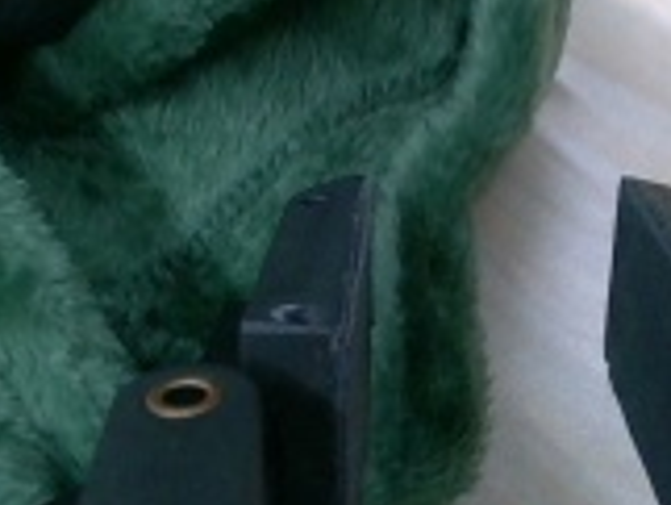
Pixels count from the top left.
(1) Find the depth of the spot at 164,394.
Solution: 7.1 centimeters
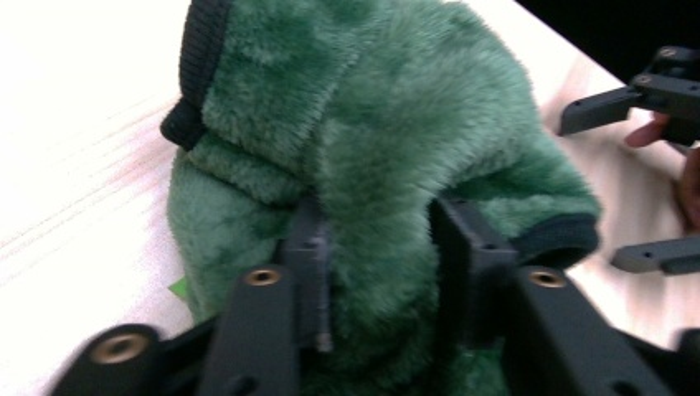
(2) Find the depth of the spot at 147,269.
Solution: 11.8 centimeters
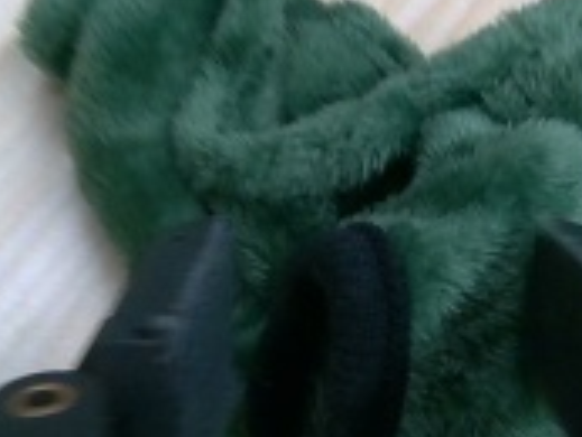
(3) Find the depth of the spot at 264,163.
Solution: 13.2 centimeters
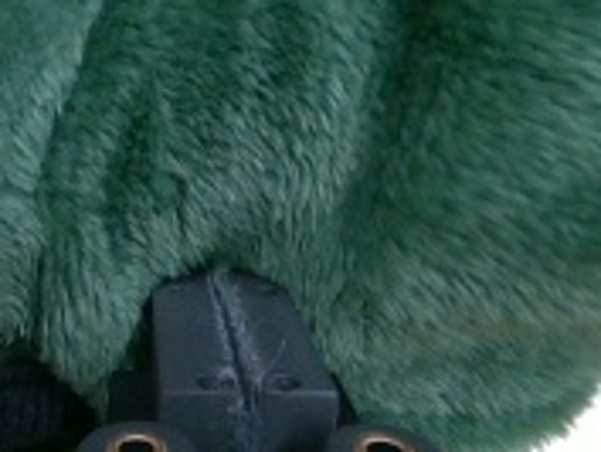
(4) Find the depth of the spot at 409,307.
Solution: 9.1 centimeters
